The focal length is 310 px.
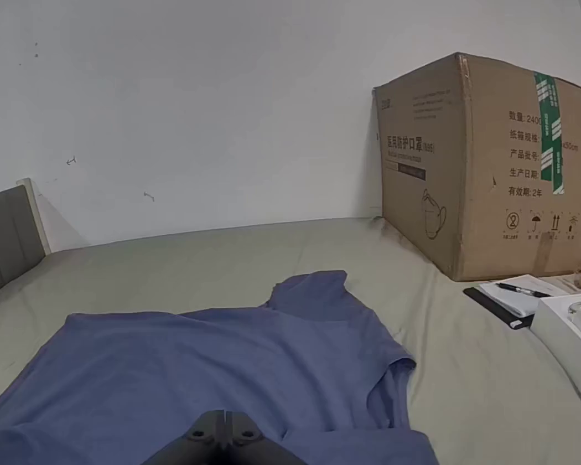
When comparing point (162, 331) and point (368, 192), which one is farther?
point (368, 192)

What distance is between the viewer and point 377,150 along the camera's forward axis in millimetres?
1200

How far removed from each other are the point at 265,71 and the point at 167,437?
116.1cm

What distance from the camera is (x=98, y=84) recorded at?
103.7 cm

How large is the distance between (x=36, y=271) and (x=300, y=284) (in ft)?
3.38

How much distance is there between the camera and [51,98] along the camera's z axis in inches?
40.32

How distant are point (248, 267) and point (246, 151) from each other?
1.777 feet

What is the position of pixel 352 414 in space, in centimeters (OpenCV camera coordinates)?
(8.5, 21.4, 33.8)

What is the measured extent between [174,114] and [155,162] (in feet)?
0.67

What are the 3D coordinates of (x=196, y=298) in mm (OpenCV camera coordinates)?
(-200, 141, 645)

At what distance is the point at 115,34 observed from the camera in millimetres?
986

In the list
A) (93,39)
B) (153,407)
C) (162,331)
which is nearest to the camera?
(153,407)

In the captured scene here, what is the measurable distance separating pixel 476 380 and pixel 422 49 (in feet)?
3.95

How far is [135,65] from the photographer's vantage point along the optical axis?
40.81 inches

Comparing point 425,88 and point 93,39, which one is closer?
point 425,88

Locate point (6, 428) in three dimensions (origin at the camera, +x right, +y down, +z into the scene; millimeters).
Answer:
(-386, 264, 248)

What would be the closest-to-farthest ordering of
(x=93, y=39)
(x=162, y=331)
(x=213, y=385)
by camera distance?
(x=213, y=385), (x=162, y=331), (x=93, y=39)

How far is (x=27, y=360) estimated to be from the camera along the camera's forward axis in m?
0.42

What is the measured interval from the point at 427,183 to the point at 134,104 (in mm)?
1061

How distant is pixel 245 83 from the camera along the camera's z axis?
1.10 m

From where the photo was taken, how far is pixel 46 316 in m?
0.58

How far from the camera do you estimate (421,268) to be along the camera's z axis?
750 millimetres
